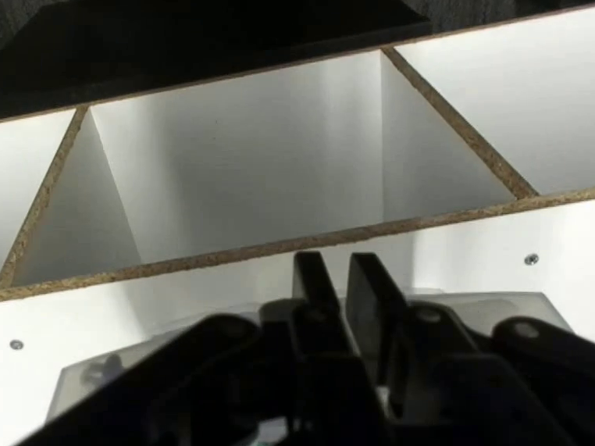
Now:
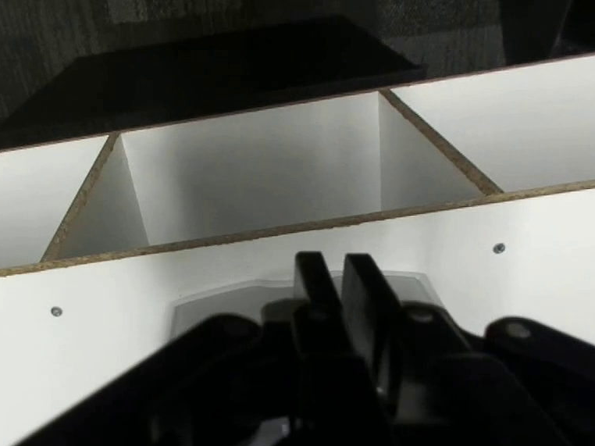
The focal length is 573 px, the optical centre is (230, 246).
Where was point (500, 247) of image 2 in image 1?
[532, 258]
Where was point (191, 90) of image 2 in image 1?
[168, 50]
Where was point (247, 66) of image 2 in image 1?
[230, 18]
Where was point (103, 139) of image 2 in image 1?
[69, 115]
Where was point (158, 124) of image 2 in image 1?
[133, 94]
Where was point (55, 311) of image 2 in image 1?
[15, 344]
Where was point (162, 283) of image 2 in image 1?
[136, 312]
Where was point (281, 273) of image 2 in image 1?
[276, 296]
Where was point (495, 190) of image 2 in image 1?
[528, 192]
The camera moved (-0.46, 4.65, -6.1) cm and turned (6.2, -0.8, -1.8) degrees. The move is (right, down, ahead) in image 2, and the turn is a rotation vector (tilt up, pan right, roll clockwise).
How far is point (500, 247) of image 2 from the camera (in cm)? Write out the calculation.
In image 1: (532, 258)
Lens distortion: small
Without the rotation = (532, 258) rotated by (-6.2, 0.8, 1.8) degrees = (544, 331)
Disparity in y = 331 - 247 = 84 px
Pixels from centre = 331 - 246 = 85 px
Depth = (focal length * move down - pixels from centre * move ahead) / disparity = (573 * 4.65 - 85 * (-6.1)) / 84 = (2664.45 - (-518.5)) / 84 = 3182.95 / 84 = 37.9 cm
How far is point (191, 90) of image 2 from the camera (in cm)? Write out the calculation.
In image 1: (168, 50)
Lens distortion: small
Without the rotation = (168, 50) rotated by (-6.2, 0.8, 1.8) degrees = (183, 116)
Disparity in y = 116 - 90 = 26 px
Pixels from centre = 116 - 246 = -130 px
Depth = (focal length * move down - pixels from centre * move ahead) / disparity = (573 * 4.65 - (-130) * (-6.1)) / 26 = (2664.45 - 793) / 26 = 1871.45 / 26 = 72.0 cm
